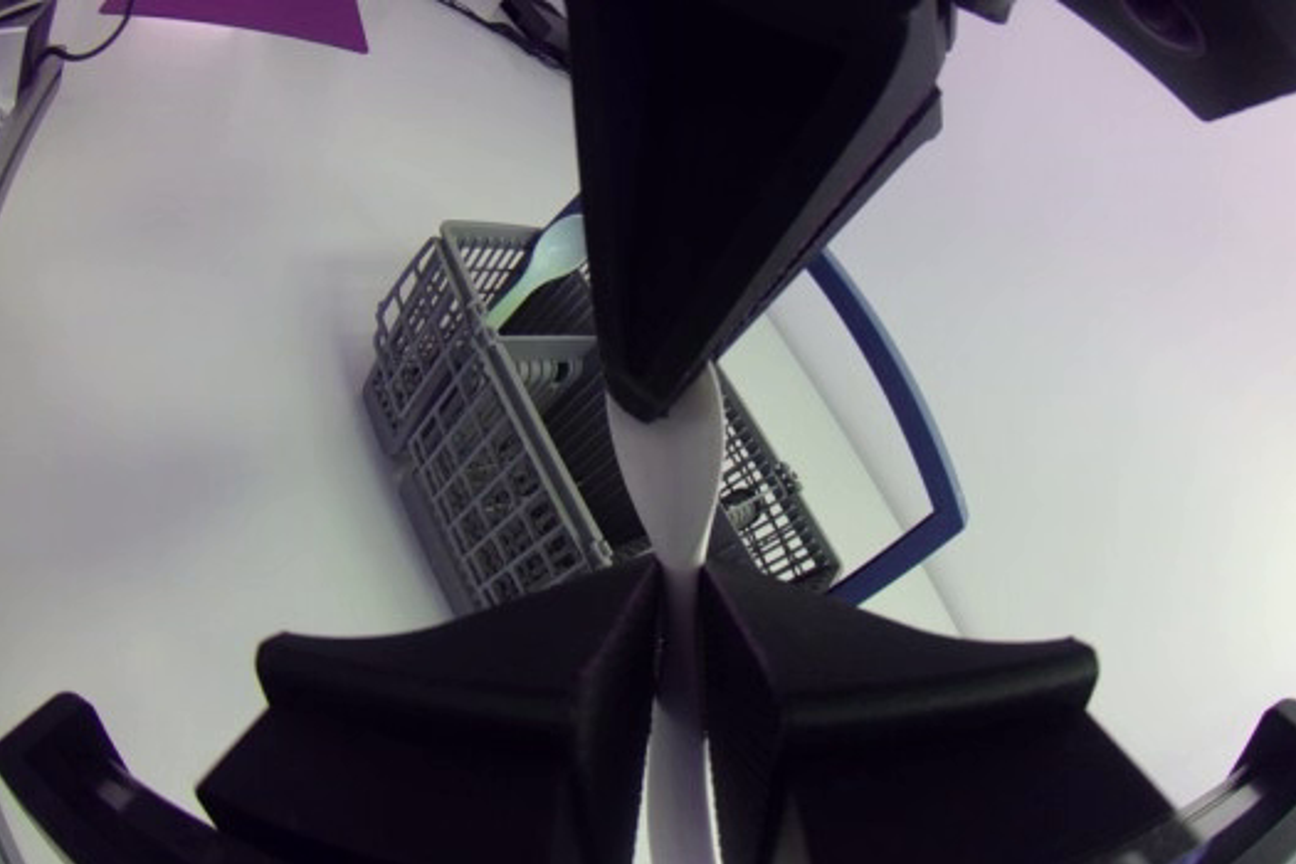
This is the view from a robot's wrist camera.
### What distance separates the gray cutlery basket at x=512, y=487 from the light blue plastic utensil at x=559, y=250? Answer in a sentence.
It comes to 123 mm.

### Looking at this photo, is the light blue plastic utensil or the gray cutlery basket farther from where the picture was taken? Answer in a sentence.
The more distant is the light blue plastic utensil.

